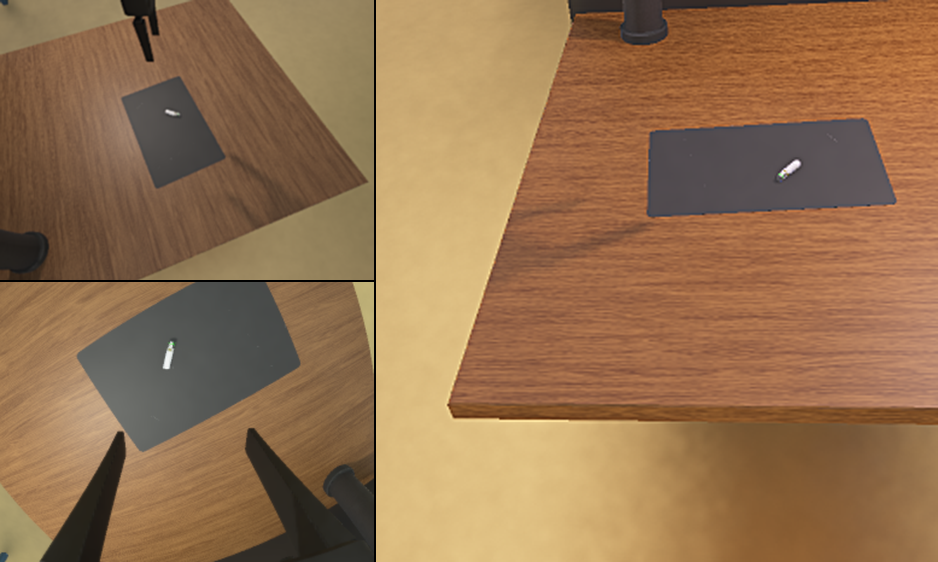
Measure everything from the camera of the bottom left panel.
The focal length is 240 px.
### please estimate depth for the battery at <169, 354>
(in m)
approximately 0.365 m

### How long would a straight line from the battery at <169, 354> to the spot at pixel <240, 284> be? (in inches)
approximately 6.4 in

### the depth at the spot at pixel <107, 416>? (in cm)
approximately 41.1 cm

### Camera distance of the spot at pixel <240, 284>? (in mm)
approximately 336 mm

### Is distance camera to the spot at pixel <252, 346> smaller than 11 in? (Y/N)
N

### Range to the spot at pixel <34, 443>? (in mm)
approximately 424 mm

